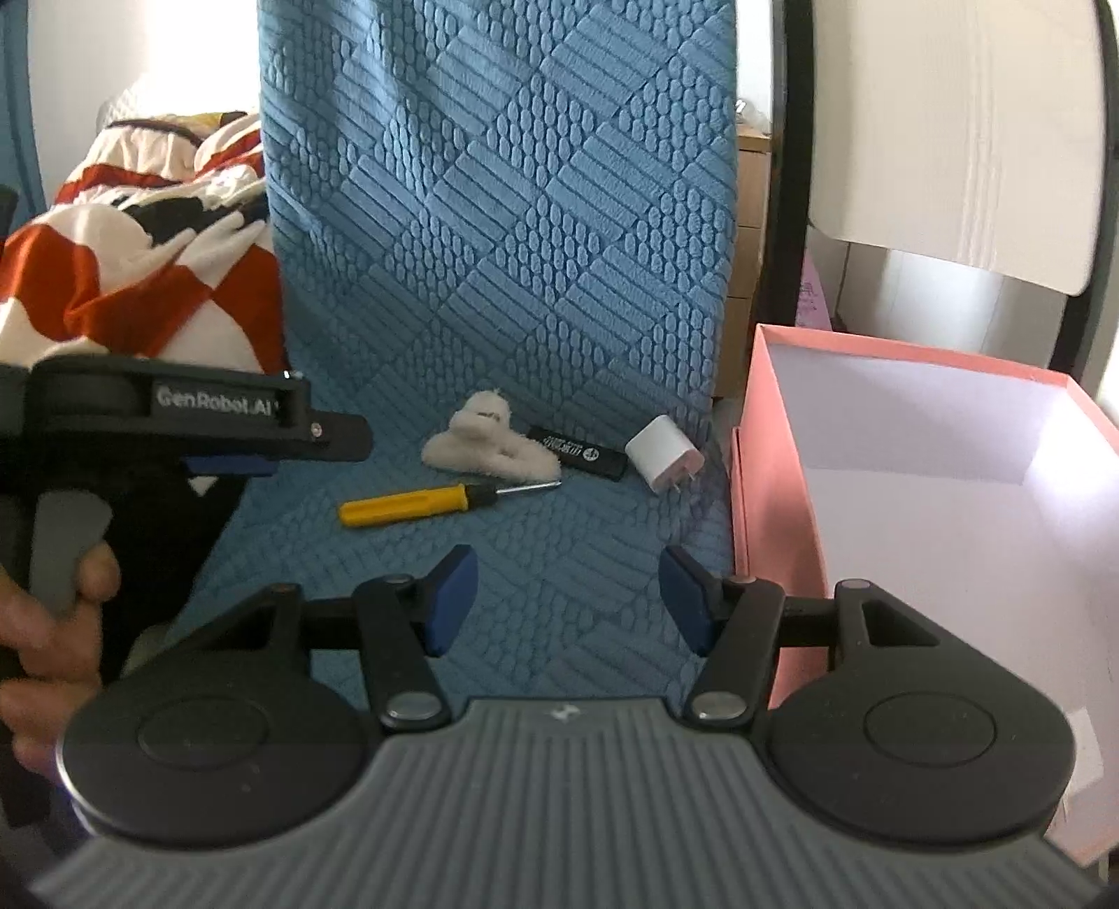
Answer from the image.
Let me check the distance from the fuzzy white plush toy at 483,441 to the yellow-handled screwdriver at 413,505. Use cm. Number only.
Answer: 6.9
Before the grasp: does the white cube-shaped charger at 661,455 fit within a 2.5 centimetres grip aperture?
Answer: no
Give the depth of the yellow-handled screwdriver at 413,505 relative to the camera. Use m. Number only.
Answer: 0.350
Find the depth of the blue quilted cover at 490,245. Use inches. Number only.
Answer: 13.4
